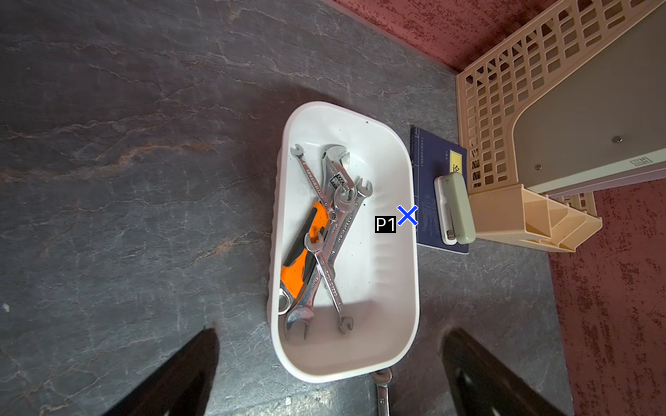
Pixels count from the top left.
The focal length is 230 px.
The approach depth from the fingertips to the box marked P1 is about 18.6 cm.
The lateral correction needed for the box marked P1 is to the right.
